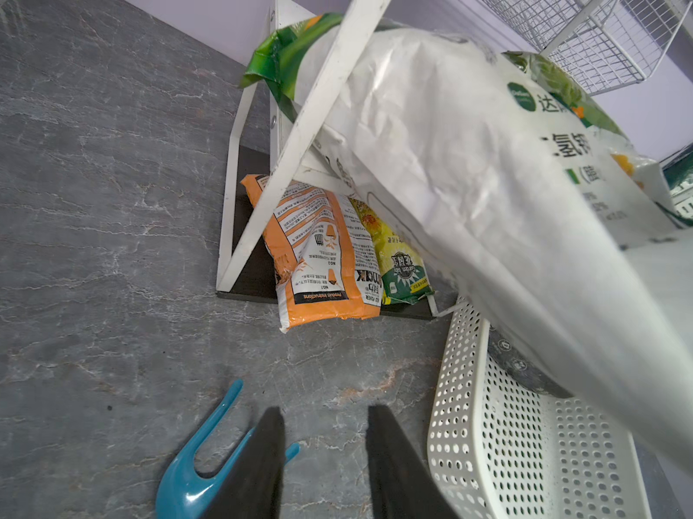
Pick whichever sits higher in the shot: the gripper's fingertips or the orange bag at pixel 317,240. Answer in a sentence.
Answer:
In the shot, the orange bag at pixel 317,240 appears higher than the gripper's fingertips.
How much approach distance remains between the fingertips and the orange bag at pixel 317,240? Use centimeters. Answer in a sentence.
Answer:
The fingertips would draw level with the orange bag after a forward move of 18.7 cm.
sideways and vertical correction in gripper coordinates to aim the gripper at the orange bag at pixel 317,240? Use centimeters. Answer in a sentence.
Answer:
To line the gripper up with the orange bag at pixel 317,240 in its own frame, it should move 0.4 cm left and 2.3 cm down.
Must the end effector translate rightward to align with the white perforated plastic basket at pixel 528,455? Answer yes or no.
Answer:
yes
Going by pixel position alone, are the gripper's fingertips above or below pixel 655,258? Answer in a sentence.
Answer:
In the camera image, the gripper's fingertips are below pixel 655,258.
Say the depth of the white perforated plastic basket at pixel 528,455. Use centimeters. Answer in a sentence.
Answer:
The white perforated plastic basket at pixel 528,455 lies at roughly 37.8 cm from the camera.
